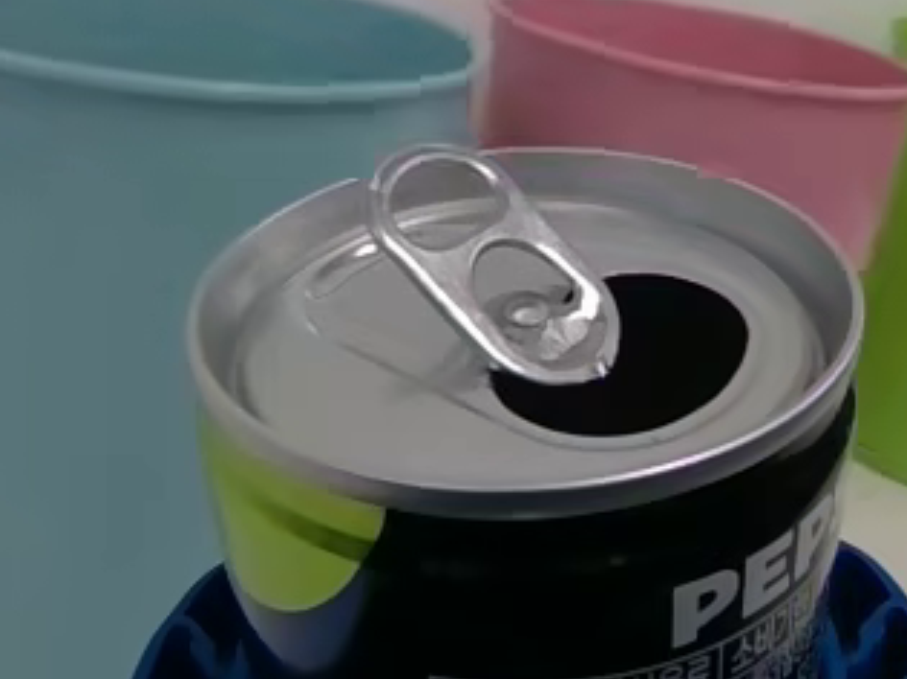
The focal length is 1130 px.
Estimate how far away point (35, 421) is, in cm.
26.8
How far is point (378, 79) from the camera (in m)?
0.376
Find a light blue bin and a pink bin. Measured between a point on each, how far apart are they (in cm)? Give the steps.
Light blue bin: pixel (41, 194), depth ~ 24.9 cm
Pink bin: pixel (830, 130), depth ~ 36.9 cm
Offset across the image ~ 20.4 cm
Depth offset = 36.9 - 24.9 = 12.0 cm
Total distance = sqrt(offset across the image**2 + depth offset**2) = sqrt(20.4**2 + 12.0**2) = 23.7 cm
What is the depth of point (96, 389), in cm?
26.5
